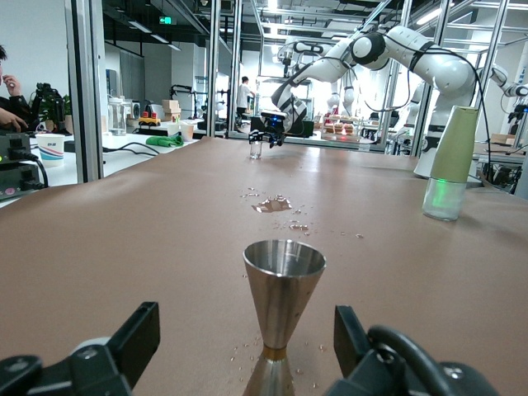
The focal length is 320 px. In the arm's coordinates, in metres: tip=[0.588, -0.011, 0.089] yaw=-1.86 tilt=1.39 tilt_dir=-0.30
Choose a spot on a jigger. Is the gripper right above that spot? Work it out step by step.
Jigger: pixel (282, 285)
Going straight down, the gripper lands: below the image
Error right in the image ≈ 0.017 m
Error up in the image ≈ 0.004 m
Image right, in the arm's axes = (cos(yaw), sin(yaw)) = (cos(-1.86), sin(-1.86)) = (-0.285, -0.958)
Image up, in the arm's axes = (-sin(yaw), cos(yaw)) = (0.958, -0.285)
Move = error right × image right + error up × image up = 0.017 × (-0.285, -0.958) + 0.004 × (0.958, -0.285) = (-0.001, -0.017) m
New position = tip + move = (0.588, -0.011) + (-0.001, -0.017) = (0.587, -0.028) m
Distance to move = √((-0.001)² + (-0.017)²) = 0.017 m
Lined up (within 0.02 m)? 0.017 < 0.02, so yes
